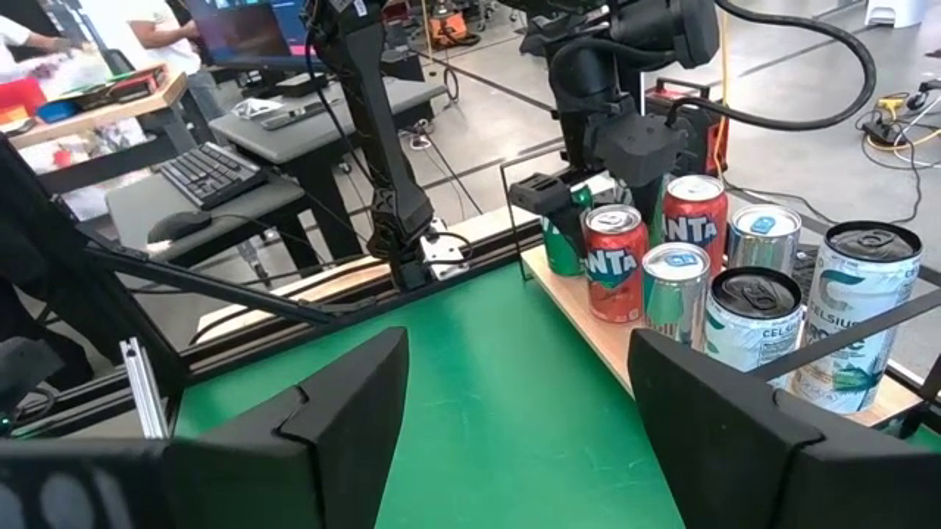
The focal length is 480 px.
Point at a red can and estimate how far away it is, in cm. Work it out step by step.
Location: (615, 229)
Edges: (616, 204), (616, 322)
Size in pixels = 322 − 204 = 118 px
Actual size ≈ 13.2 cm
Distance from the camera = focal length × actual size / size in pixels = 480 × 13.2 / 118 = 53.7 cm
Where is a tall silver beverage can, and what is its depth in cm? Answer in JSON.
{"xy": [871, 250], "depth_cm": 32.7}
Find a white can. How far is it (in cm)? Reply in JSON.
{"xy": [753, 306], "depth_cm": 31.8}
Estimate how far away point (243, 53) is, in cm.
137.1
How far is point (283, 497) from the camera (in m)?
0.052
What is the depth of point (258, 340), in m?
0.708
